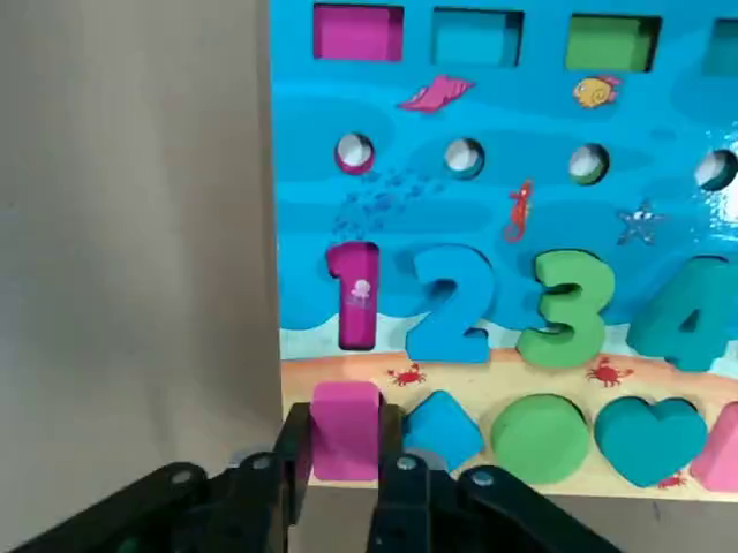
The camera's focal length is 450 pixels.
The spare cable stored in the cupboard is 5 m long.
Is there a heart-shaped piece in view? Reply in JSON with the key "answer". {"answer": "yes"}
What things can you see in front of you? I can see a colorful puzzle board with number and shape pieces, a plain grayish surface, and my black gripper.
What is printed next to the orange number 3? The number 3 is green, not orange.
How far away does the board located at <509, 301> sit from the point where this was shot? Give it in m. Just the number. 0.146
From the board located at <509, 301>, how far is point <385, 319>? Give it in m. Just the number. 0.041
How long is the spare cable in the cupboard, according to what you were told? The spare cable in the cupboard is 5 m long.
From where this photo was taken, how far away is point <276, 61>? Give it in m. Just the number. 0.126
